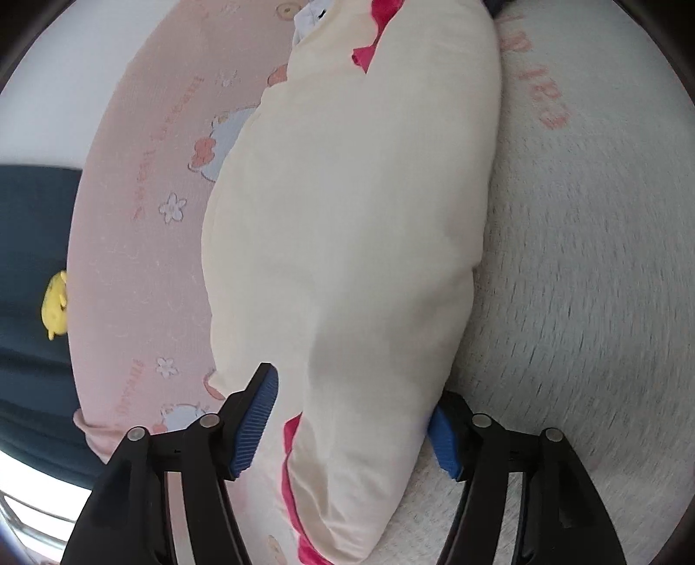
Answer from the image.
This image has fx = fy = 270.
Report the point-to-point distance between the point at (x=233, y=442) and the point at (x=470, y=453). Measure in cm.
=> ~6.9 centimetres
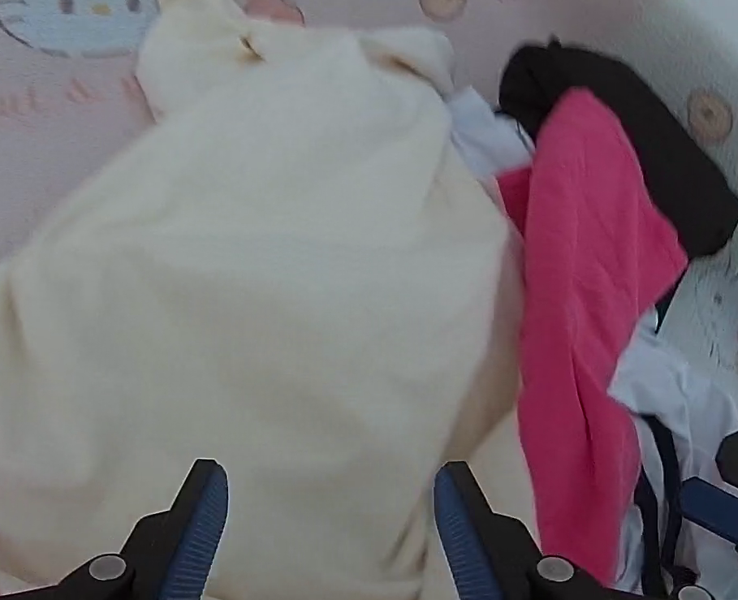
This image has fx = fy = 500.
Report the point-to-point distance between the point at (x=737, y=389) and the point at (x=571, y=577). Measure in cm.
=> ~50.2 centimetres
